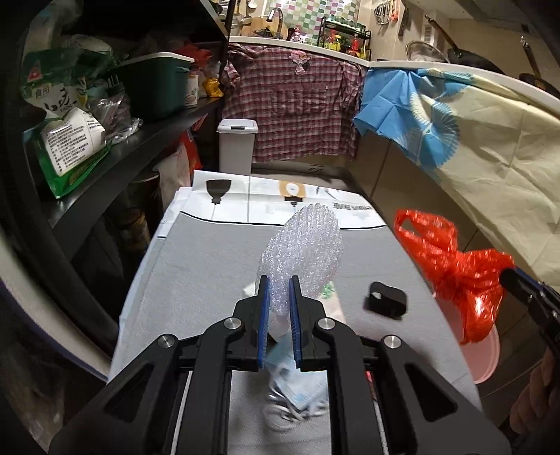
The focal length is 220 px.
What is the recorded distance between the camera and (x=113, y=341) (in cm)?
18.0

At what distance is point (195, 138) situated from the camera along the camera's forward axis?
1016mm

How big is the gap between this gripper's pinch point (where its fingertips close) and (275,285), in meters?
0.01

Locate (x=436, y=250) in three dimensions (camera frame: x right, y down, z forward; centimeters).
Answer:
(14.0, 2.0, 15.5)

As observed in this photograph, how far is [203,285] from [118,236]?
0.975 feet

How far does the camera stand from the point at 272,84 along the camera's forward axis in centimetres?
97.0

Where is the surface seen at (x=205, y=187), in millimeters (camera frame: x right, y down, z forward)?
(-161, -88, 443)

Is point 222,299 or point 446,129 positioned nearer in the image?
point 222,299

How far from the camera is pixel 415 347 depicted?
0.736ft

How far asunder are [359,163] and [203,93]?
3.100 feet

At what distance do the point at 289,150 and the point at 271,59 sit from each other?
21.87 inches

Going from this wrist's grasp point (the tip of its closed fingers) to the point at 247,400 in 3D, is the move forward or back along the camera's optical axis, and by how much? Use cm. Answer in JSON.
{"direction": "forward", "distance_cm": 3.4}

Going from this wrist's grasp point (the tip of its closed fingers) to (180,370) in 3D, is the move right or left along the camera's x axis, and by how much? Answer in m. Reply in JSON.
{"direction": "left", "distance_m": 0.036}

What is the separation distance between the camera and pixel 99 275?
0.32 meters

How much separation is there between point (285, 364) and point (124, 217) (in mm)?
460

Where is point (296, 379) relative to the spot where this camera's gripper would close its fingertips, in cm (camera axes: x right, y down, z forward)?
(1.5, 10.2, 3.0)

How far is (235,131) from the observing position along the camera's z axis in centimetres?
88.5

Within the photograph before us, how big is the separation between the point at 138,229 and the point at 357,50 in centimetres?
178.9

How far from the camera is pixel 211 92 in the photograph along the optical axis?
0.91 m

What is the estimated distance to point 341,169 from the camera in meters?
1.37

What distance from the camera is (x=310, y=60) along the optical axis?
0.90 m

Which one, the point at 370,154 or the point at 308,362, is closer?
the point at 308,362

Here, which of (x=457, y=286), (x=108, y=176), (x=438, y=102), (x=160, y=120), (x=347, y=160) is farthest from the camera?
(x=347, y=160)

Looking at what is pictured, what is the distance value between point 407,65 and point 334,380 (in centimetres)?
107.9

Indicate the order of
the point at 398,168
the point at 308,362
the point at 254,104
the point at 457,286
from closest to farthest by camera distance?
the point at 308,362 → the point at 457,286 → the point at 398,168 → the point at 254,104

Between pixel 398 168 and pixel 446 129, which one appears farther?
pixel 398 168

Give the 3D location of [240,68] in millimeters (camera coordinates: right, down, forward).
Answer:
(-207, -833, 881)
